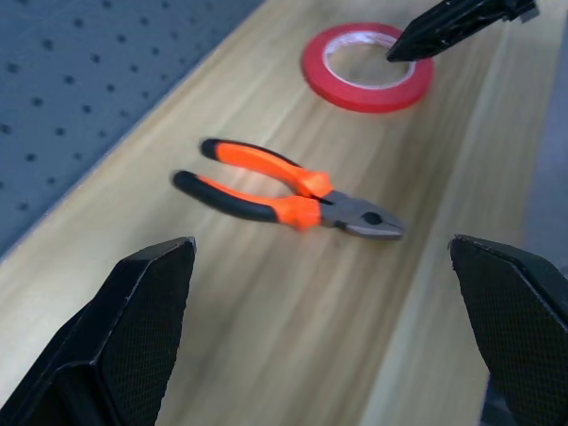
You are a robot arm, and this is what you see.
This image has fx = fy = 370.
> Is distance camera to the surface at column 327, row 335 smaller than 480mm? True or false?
True
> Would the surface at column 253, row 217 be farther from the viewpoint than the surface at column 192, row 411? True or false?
True
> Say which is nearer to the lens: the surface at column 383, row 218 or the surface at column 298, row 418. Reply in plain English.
The surface at column 298, row 418, it seems.
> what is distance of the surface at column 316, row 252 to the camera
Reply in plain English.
The depth is 240mm.
